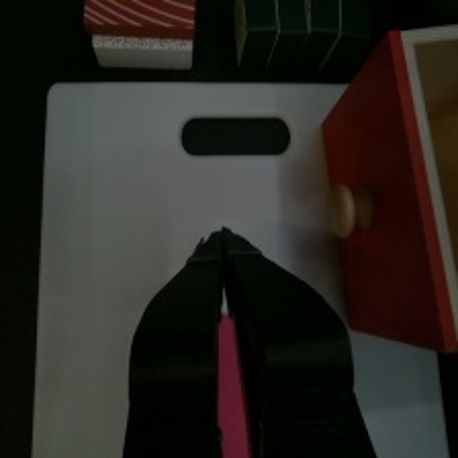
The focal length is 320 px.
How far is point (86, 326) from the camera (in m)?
0.209
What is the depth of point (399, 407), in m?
0.212
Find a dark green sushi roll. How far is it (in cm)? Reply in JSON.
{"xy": [289, 11], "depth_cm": 21.5}
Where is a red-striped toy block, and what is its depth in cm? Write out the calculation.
Location: (144, 11)
Endpoints: (85, 24), (194, 28)
Apparent size = sqrt((194 - 85)^2 + (28 - 24)^2) = 109 px
Real size: about 7.2 cm
Distance from the camera = focal length * real size / apparent size = 320 * 7.2 / 109 = 21.1 cm
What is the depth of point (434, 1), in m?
0.250
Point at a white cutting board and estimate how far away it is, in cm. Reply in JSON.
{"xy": [127, 215], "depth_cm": 22.1}
